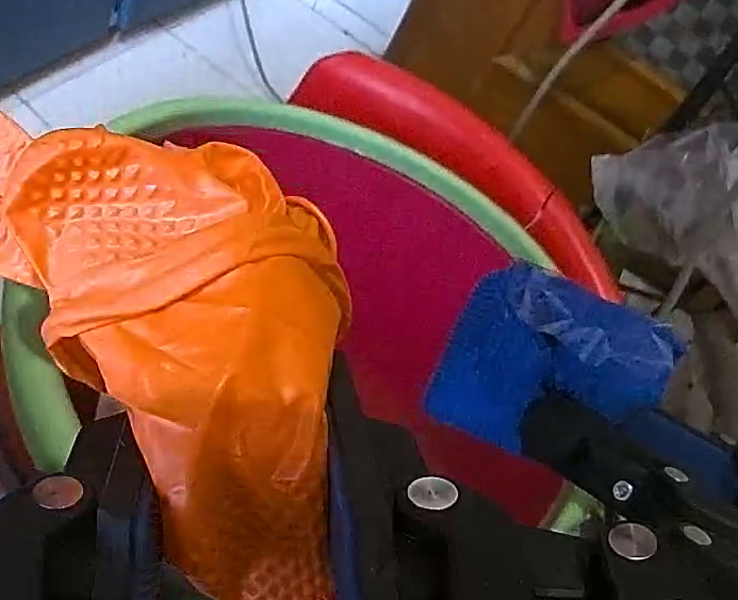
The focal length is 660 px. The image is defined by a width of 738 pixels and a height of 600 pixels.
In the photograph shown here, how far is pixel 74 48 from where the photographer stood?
841 mm

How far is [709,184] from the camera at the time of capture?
0.34m

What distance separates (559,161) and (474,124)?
2.296 feet

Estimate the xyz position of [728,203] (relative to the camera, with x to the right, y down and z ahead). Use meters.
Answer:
(0.194, -0.043, 0.311)

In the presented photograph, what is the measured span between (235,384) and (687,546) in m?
0.09

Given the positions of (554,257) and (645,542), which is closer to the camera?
(645,542)

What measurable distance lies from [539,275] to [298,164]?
17.4 cm

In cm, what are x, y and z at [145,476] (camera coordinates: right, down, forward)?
(-3.1, 2.6, 8.9)

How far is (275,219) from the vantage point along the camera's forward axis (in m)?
0.12

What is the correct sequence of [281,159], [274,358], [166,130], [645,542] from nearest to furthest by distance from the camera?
[645,542] < [274,358] < [166,130] < [281,159]

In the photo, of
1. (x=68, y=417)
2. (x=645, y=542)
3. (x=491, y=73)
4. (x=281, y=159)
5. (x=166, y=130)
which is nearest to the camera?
(x=645, y=542)

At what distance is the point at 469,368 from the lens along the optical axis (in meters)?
0.18

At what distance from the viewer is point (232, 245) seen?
0.11 metres

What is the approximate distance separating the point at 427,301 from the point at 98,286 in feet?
0.90

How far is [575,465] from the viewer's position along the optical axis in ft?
0.53

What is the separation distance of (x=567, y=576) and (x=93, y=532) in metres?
0.06

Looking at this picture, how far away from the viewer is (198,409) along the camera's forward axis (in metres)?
0.09

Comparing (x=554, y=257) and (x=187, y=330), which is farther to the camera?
(x=554, y=257)

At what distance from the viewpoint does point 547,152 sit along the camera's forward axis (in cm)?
99.1

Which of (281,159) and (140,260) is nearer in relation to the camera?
(140,260)

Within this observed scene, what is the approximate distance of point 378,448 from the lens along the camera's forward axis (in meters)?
0.10

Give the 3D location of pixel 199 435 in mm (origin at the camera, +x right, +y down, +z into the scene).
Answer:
(-24, 20, 93)

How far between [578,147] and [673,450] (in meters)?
0.87
